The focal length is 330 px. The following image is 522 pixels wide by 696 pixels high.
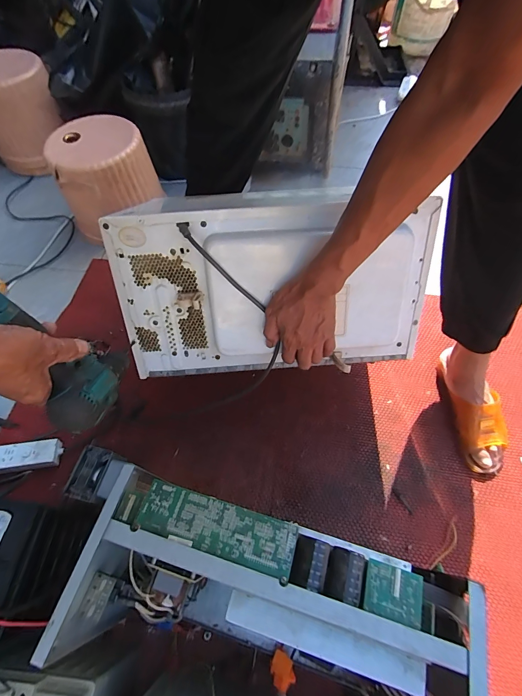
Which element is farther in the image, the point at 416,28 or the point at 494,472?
the point at 416,28

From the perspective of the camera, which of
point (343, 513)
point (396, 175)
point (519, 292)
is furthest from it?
point (343, 513)

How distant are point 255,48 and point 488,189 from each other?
1.356ft

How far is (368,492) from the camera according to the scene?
683mm

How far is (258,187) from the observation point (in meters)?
1.218

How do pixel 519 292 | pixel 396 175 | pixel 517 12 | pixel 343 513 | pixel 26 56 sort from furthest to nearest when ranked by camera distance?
1. pixel 26 56
2. pixel 343 513
3. pixel 519 292
4. pixel 396 175
5. pixel 517 12

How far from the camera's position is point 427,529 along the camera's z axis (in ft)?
2.107

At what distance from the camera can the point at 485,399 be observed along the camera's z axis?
0.710 m

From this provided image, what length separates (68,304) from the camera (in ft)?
3.004

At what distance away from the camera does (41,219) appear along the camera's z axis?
108.8 centimetres

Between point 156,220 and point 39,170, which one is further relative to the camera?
point 39,170

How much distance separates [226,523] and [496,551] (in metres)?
0.570

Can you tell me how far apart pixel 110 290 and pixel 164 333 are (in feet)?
1.498

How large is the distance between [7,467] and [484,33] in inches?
36.78

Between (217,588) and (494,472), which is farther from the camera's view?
(494,472)

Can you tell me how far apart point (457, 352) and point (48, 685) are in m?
0.848

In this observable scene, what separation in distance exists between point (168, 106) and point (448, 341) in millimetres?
1010

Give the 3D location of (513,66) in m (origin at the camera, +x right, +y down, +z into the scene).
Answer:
(0.196, -0.218, 0.257)

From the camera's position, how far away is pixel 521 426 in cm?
76.3

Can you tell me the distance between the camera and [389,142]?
346 millimetres

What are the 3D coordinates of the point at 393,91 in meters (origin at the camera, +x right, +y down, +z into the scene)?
(0.561, -1.089, 1.409)

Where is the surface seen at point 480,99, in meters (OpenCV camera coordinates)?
(0.185, -0.209, 0.279)

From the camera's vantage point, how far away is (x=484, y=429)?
0.703 metres
